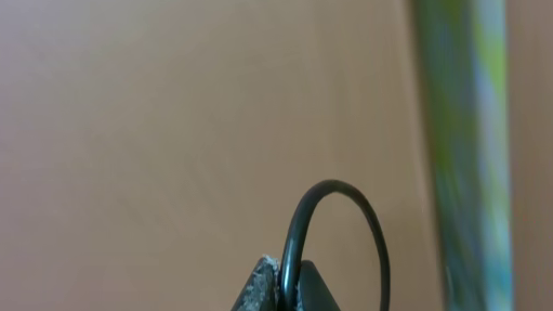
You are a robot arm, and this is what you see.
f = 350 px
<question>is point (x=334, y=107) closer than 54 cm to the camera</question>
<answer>yes</answer>
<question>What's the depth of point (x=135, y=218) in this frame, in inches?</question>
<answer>about 10.5 in</answer>
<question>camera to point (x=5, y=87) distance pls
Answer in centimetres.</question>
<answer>about 21.6 cm</answer>
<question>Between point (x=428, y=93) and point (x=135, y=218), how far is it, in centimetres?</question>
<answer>about 23.8 cm</answer>
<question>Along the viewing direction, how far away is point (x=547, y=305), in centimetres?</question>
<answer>about 27.9 cm</answer>
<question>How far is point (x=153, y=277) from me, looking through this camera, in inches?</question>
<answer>about 11.4 in</answer>
